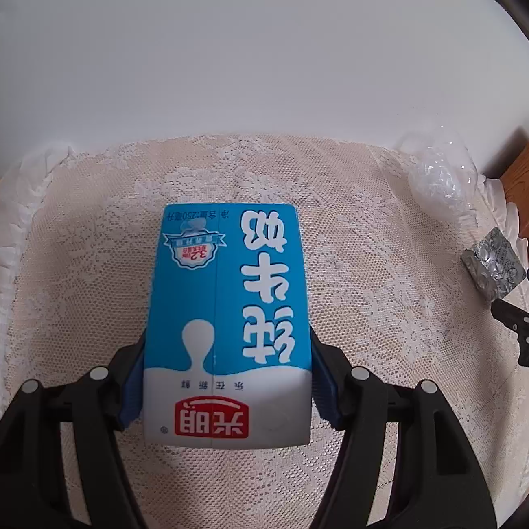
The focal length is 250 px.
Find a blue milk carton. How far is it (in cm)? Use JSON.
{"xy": [229, 360], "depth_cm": 8.0}
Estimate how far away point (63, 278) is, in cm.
13.4
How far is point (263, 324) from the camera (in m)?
0.085
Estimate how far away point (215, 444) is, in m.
0.068
